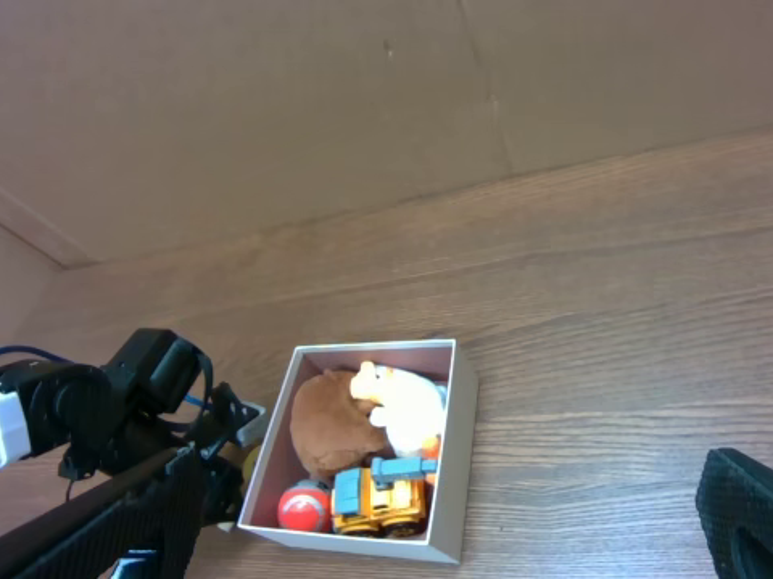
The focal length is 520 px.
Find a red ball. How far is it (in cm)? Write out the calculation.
Position in the image: (306, 509)
Endpoints: (304, 481), (304, 529)
Span in pixels = 529 - 481 = 48 px
True span ≈ 4.5 cm
Distance = focal length · true span / span in pixels = 520 · 4.5 / 48 = 48.8 cm
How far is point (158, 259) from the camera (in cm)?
95.1
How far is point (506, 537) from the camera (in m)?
0.486
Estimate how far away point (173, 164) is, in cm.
79.0
